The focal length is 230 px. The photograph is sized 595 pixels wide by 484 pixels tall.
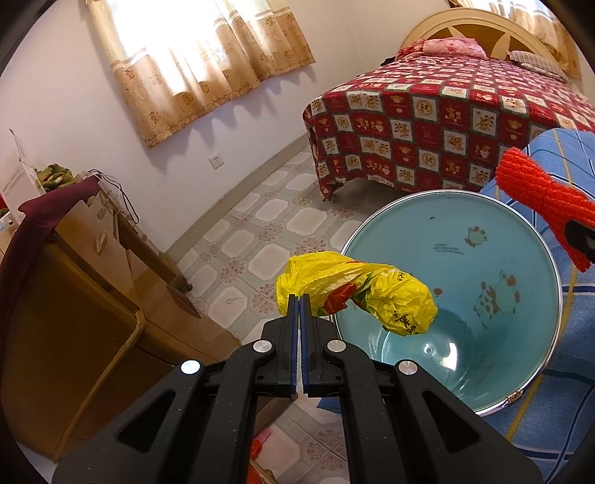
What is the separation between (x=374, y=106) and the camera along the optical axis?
0.663m

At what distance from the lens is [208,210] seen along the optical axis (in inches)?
58.89

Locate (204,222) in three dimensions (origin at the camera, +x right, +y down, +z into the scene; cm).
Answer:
(-64.8, -15.4, 149.9)

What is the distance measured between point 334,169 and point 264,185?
77.7 cm

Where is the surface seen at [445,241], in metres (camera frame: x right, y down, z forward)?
(0.187, -0.005, 0.248)

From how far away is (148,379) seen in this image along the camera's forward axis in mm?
261

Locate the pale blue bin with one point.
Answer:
(502,261)

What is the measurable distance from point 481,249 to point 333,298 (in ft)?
0.742

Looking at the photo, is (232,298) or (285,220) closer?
(232,298)

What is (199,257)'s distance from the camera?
4.462 feet

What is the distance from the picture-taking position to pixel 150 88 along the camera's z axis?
858mm

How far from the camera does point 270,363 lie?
0.234 feet

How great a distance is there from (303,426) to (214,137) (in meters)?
1.613

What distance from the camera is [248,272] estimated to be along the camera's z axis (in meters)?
1.120

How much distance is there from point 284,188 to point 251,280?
722 mm

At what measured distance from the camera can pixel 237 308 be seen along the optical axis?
3.262 ft

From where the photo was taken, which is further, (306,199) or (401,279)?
(306,199)

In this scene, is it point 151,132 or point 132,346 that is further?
point 151,132

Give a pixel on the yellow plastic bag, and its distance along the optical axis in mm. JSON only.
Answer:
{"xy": [357, 294], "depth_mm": 119}
